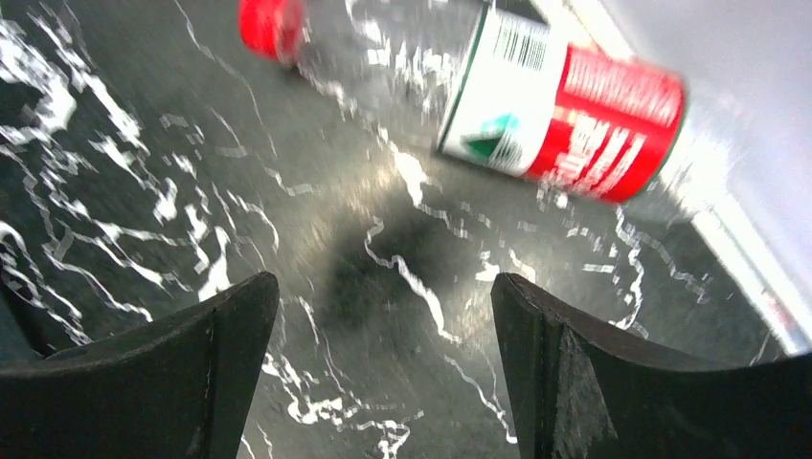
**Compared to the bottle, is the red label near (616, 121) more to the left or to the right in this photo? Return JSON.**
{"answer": "right"}

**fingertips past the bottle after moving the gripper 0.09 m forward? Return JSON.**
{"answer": true}

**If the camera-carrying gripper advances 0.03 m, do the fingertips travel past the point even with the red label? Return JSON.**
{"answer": false}

